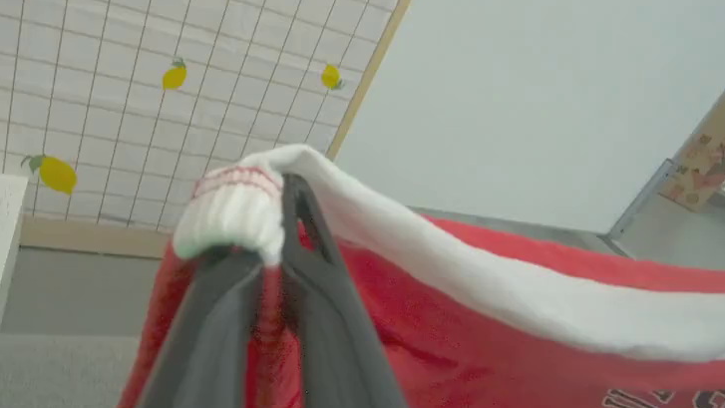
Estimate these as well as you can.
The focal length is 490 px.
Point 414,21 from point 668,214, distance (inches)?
Best guess: 76.9 inches.
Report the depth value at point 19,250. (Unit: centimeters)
About 69.9 centimeters.
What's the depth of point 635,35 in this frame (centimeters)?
It's 118.5 centimeters away.
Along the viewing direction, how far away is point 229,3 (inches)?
Its depth is about 24.2 inches.
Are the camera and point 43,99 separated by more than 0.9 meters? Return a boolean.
False
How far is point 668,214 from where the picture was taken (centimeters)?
Depth: 241.8 centimeters.
